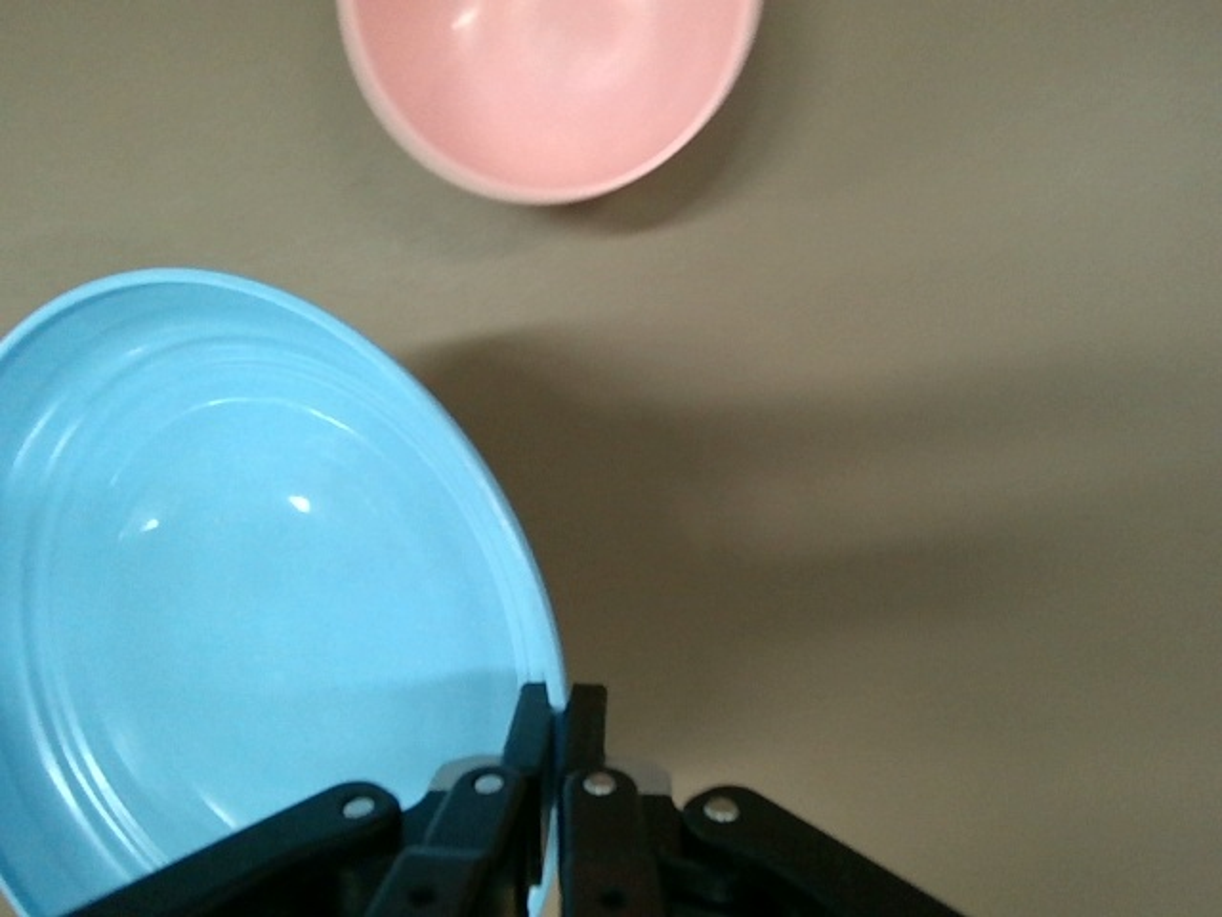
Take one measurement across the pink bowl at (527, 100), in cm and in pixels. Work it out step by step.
Physical span ≈ 11.7 cm
Edge pixels: (369, 102), (720, 102)
Apparent span = 720 - 369 = 351 px
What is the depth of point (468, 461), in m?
0.15
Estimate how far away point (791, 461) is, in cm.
31.0
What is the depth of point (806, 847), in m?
0.10
